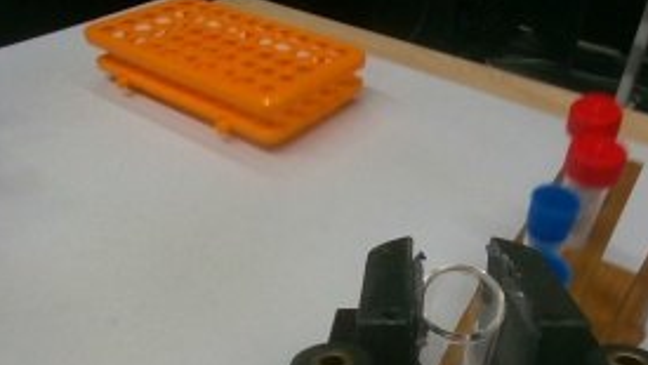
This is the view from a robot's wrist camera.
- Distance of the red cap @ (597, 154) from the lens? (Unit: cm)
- It's roughly 18.0 centimetres from the lens.
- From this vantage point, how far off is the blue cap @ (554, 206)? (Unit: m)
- Roughly 0.174 metres.
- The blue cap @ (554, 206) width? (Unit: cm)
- Something like 1.5 centimetres.
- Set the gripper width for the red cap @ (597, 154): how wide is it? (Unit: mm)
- 20 millimetres, roughly.
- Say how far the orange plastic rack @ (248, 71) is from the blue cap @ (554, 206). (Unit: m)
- It's about 0.322 metres.
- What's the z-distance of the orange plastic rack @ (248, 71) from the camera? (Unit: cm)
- 41.1 centimetres from the camera.
